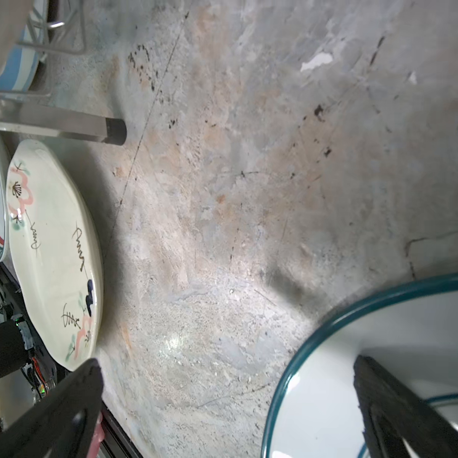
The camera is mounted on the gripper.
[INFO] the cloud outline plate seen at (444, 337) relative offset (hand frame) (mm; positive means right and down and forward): 67, -24, -7
